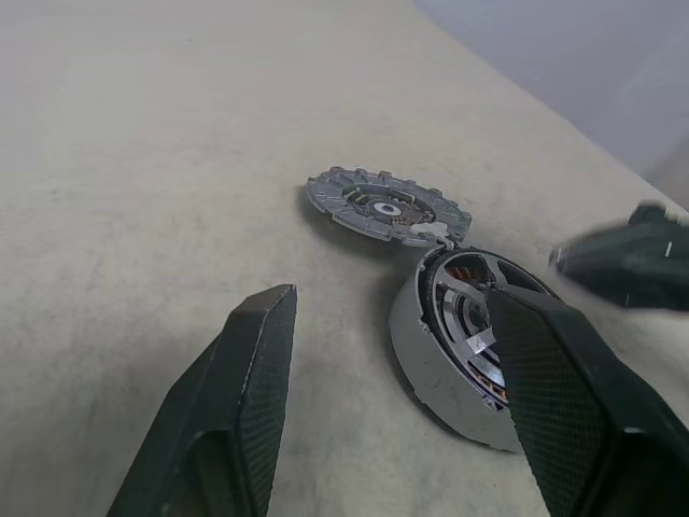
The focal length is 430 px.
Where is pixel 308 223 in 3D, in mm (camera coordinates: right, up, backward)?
(-18, 19, -219)

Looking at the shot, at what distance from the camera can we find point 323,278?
0.643 feet

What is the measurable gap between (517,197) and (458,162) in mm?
57

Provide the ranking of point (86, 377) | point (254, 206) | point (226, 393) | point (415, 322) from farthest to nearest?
1. point (254, 206)
2. point (415, 322)
3. point (86, 377)
4. point (226, 393)

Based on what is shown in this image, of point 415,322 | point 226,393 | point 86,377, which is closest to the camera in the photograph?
point 226,393

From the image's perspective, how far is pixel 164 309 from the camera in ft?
0.509

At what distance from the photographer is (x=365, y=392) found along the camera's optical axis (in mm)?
162

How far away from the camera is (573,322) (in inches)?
2.94

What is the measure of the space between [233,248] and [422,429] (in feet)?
0.356

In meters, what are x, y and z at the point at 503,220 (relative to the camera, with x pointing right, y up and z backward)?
(0.115, 0.029, -0.307)

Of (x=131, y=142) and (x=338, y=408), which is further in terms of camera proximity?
(x=131, y=142)

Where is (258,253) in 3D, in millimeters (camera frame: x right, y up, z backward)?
(-38, 3, -192)

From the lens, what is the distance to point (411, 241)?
20.2cm

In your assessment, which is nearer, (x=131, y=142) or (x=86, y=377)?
(x=86, y=377)

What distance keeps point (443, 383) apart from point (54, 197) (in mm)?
170

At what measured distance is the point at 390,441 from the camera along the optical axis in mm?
152

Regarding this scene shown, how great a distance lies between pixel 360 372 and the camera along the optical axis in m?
0.168

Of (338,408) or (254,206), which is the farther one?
(254,206)

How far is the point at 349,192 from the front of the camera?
0.752 feet

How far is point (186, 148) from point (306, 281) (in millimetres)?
103

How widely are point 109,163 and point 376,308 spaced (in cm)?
14.2

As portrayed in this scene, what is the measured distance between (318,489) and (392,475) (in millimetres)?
28

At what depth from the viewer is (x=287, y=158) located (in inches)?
10.05
